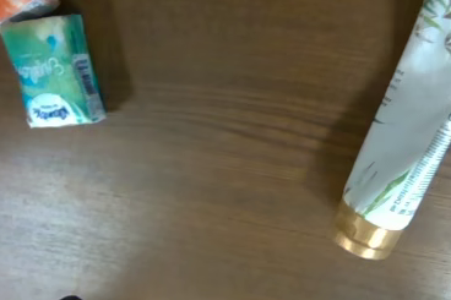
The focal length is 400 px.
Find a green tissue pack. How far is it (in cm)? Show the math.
Location: (45, 43)
Edge pixels: (39, 19), (66, 125)
Span in the image = sqrt((66 - 39)^2 + (125 - 19)^2) = 109 px
Real span ≈ 7.3 cm
Depth = focal length * real span / span in the image = 400 * 7.3 / 109 = 26.8 cm
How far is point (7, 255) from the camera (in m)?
0.38
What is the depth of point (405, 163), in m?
0.24
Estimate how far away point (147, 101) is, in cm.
30.1
